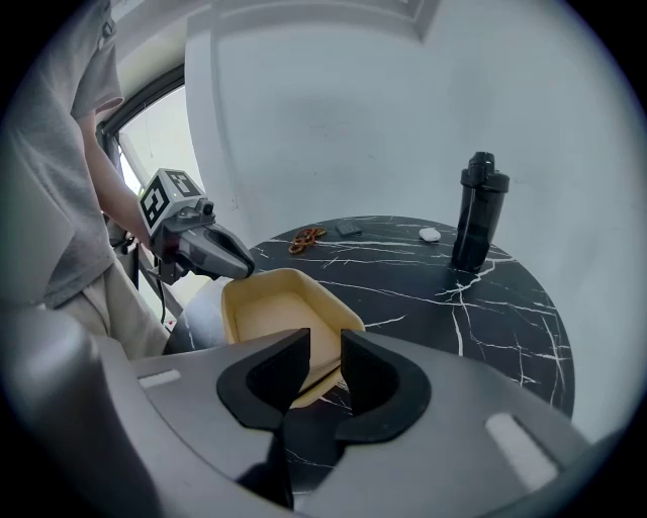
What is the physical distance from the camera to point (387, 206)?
65.8 cm

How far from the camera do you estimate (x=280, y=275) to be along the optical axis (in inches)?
8.81

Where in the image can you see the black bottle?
(473, 211)

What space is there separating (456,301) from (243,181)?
69.6 cm

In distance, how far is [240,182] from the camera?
1.630 feet

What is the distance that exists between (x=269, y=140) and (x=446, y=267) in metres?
0.660

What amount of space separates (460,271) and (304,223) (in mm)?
549

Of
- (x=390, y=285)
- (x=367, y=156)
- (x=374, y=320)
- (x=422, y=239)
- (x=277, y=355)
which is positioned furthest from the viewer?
(x=367, y=156)

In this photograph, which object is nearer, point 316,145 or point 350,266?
point 350,266

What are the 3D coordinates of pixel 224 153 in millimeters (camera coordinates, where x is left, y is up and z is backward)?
(357, 366, -422)

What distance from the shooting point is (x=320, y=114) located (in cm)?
44.3

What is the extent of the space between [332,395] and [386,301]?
15.3 cm

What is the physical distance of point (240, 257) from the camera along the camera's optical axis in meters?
0.200

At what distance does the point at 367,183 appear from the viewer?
23.45 inches

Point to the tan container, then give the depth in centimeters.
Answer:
[272, 313], 19.7 centimeters

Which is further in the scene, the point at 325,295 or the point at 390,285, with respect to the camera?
the point at 390,285

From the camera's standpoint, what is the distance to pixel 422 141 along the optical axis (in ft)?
1.750

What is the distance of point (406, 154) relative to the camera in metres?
0.557

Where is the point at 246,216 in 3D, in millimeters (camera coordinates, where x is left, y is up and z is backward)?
(306, 155, -539)
